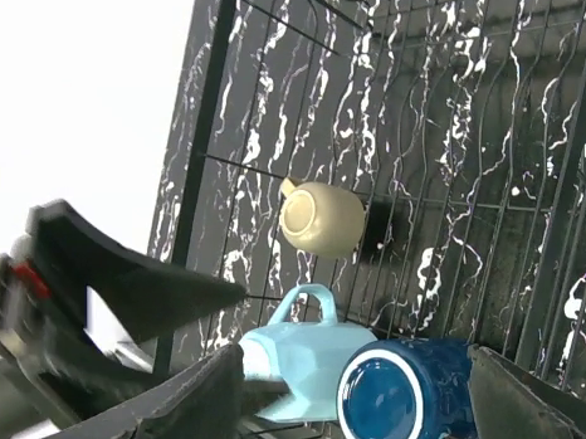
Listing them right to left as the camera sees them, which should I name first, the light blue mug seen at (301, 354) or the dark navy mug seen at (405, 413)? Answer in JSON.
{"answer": "the dark navy mug"}
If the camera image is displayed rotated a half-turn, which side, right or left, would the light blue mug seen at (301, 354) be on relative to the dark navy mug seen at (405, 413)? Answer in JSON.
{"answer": "right"}
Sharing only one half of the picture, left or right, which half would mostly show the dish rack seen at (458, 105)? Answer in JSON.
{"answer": "right"}
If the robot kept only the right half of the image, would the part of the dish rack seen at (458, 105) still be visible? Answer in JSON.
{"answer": "yes"}
